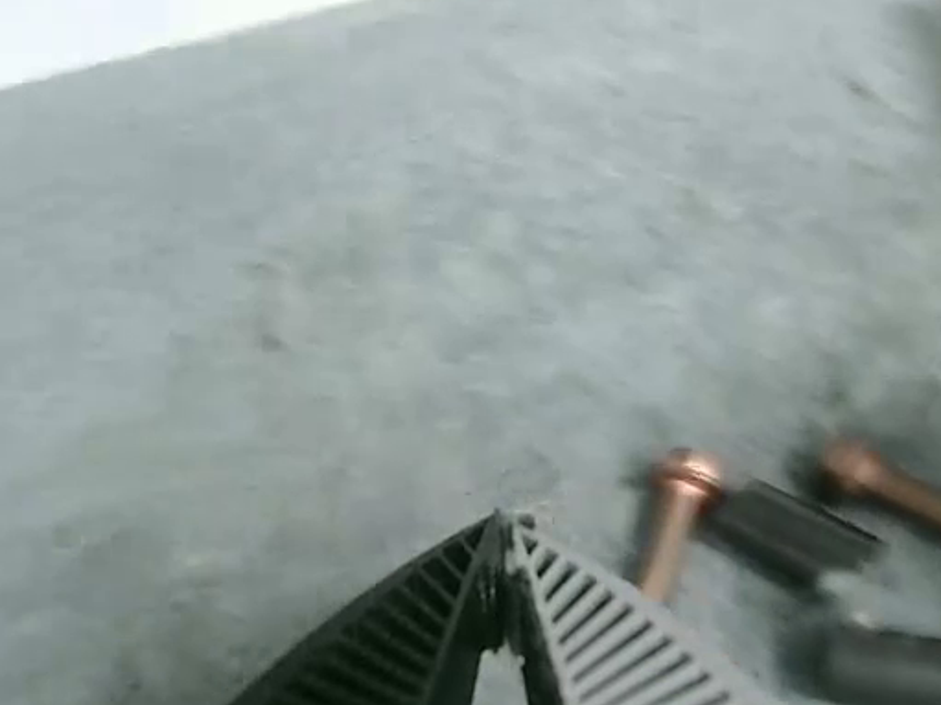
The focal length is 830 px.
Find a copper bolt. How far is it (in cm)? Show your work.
Location: (685, 475)
Edge pixels: (672, 589), (691, 451)
Apparent size = sqrt((691 - 672)^2 + (589 - 451)^2) = 139 px
True size: about 3.5 cm
Depth = focal length * true size / apparent size = 830 * 3.5 / 139 = 20.9 cm
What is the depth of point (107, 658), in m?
0.220
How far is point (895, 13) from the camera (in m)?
0.329
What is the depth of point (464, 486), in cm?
23.1
